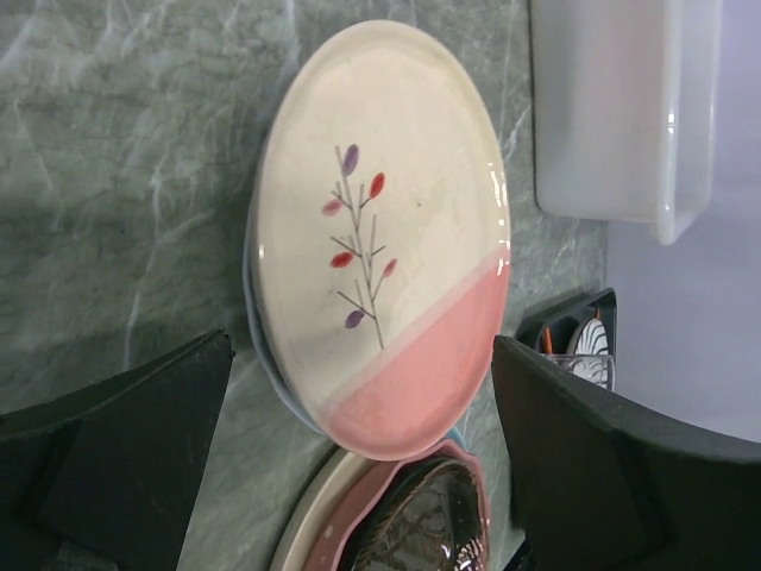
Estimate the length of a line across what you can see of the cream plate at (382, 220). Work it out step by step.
Real size ~ 19.6 cm
Opposite edges: (380, 22), (380, 458)
Size in pixels = 458 - 22 = 436 px
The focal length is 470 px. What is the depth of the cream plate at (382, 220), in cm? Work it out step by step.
Distance = focal length * real size / size in pixels = 470 * 19.6 / 436 = 21.1 cm
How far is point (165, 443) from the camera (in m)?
0.104
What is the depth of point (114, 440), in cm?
8.4
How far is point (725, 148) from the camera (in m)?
0.654
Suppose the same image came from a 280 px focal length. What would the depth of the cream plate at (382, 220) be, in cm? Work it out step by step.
Distance = focal length * real size / size in pixels = 280 * 19.6 / 436 = 12.6 cm
